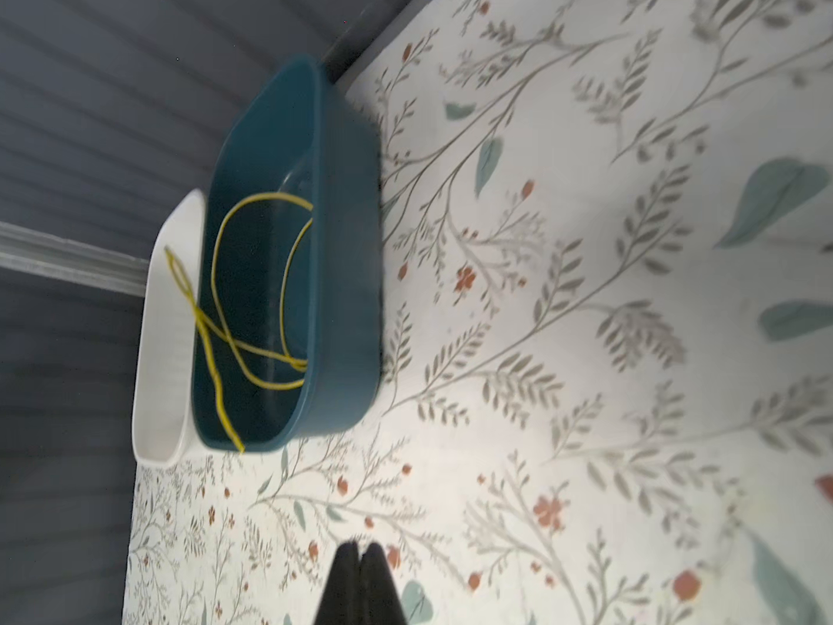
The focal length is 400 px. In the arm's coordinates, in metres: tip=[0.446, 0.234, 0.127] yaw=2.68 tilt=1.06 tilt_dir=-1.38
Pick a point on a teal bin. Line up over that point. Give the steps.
Teal bin: pixel (301, 144)
Spot straight below the gripper: (553, 523)
Offset right in the picture ≈ -0.153 m
Offset up in the picture ≈ 0.266 m
Picture right, in the arm's axes = (cos(yaw), sin(yaw)) = (cos(2.68), sin(2.68)) = (-0.895, 0.445)
Picture up, in the arm's axes = (-sin(yaw), cos(yaw)) = (-0.445, -0.895)
Move = offset right × picture right + offset up × picture up = -0.153 × (-0.895, 0.445) + 0.266 × (-0.445, -0.895) = (0.019, -0.306) m
Goal = tip + move = (0.446, 0.234) + (0.019, -0.306) = (0.465, -0.072) m
Length of the move = √(0.019² + (-0.306)²) = 0.307 m
Lined up before moving (within 0.02 m)? 0.307 ≥ 0.02, so no
